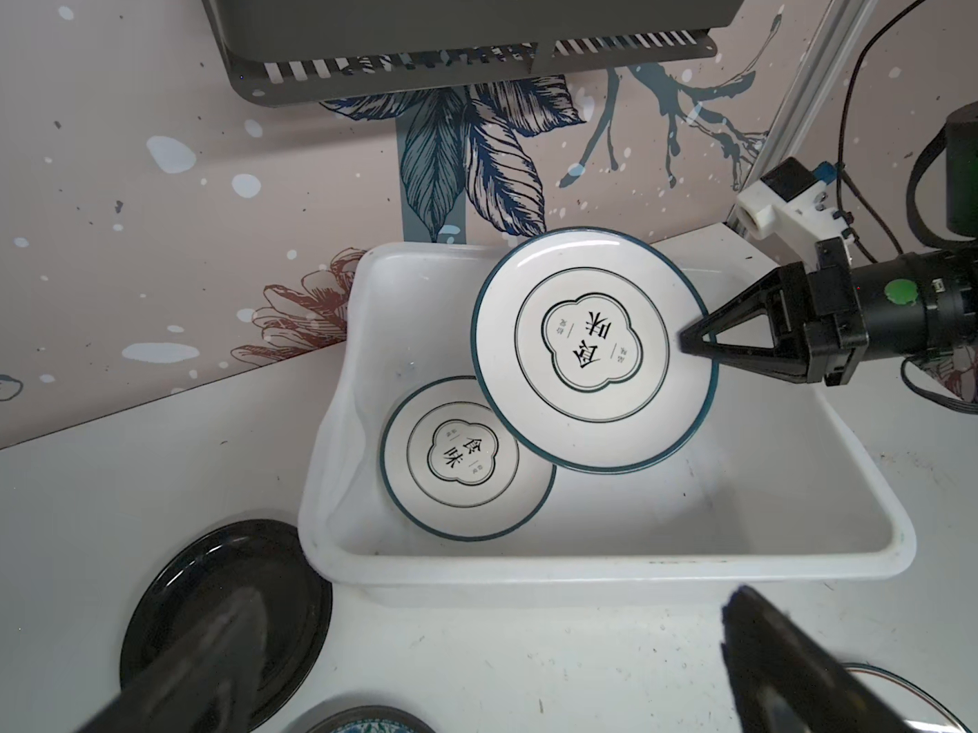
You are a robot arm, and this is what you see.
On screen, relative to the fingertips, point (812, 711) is lower.
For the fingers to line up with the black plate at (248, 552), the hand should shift 206 millimeters to the left.
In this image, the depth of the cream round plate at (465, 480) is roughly 473 millimeters.
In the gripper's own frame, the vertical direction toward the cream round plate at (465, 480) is down.
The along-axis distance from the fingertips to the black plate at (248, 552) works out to 225 millimeters.
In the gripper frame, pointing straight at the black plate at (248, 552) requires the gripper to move down.
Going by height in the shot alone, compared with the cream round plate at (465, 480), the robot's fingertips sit lower.
